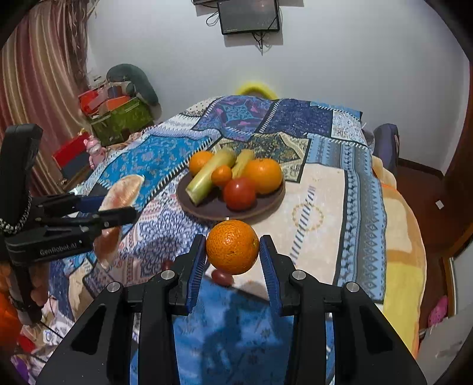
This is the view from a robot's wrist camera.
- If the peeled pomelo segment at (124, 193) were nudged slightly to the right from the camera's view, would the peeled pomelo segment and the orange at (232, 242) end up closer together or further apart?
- Closer together.
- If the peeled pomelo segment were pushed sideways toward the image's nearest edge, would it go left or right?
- Left.
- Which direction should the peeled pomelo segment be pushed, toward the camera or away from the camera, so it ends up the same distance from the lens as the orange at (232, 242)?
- Toward the camera.
